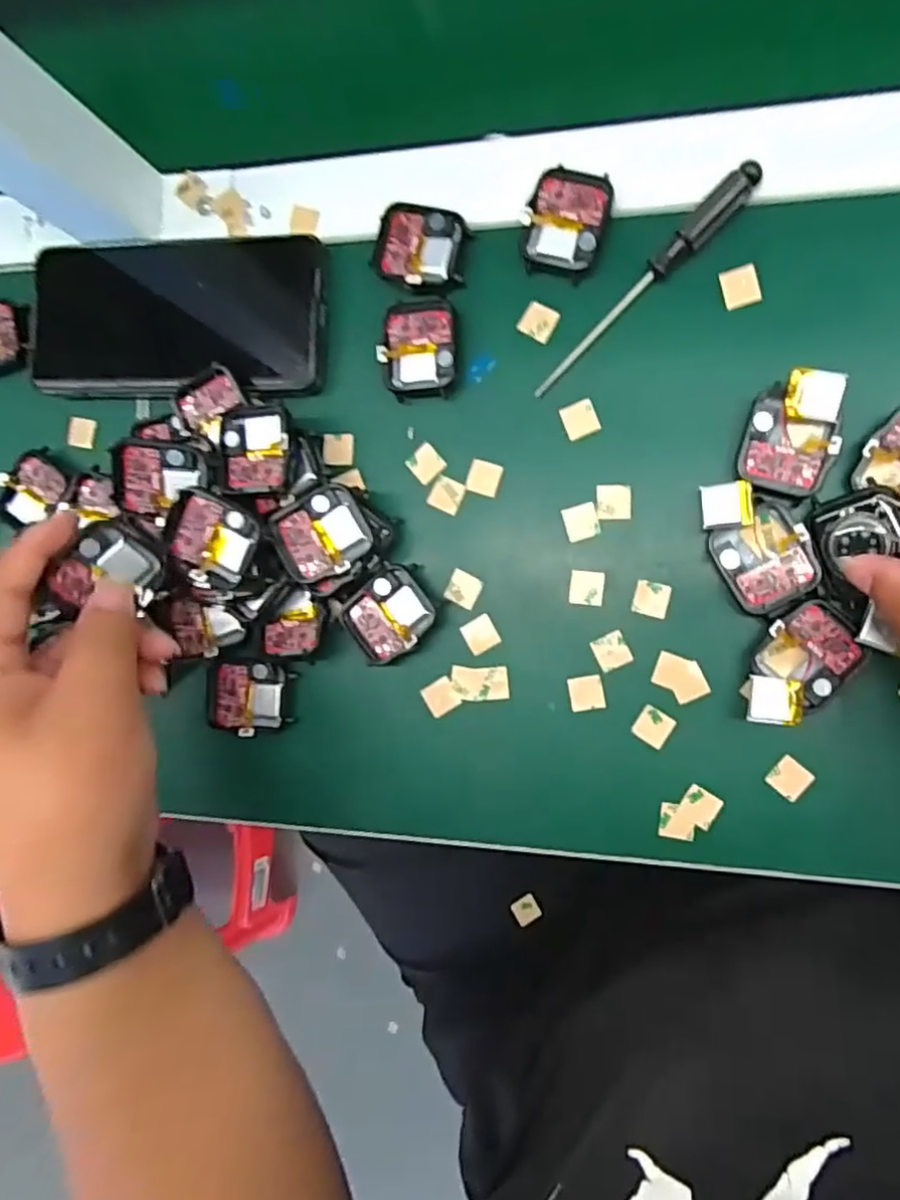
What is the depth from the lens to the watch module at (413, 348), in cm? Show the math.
Edges: (417, 299), (417, 397)
Real size across the view: about 4.8 cm
Size in the image = 397 - 299 = 98 px
Focal length: about 680 px
Distance = focal length * real size / size in the image = 680 * 4.8 / 98 = 33.3 cm
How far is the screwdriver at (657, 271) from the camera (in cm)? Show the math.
Edges: (760, 166), (534, 392)
Real size across the view: about 14.3 cm
Size in the image = sqrt((760 - 534)^2 + (392 - 166)^2) = 320 px
Distance = focal length * real size / size in the image = 680 * 14.3 / 320 = 30.4 cm
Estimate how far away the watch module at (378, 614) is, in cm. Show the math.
Edges: (362, 580), (415, 650)
Real size across the view: about 4.2 cm
Size in the image = sqrt((415 - 362)^2 + (650 - 580)^2) = 88 px
Distance = focal length * real size / size in the image = 680 * 4.2 / 88 = 32.5 cm
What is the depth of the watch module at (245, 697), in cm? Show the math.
Edges: (207, 697), (291, 697)
Real size across the view: about 4.2 cm
Size in the image = 291 - 207 = 84 px
Distance = focal length * real size / size in the image = 680 * 4.2 / 84 = 34.0 cm
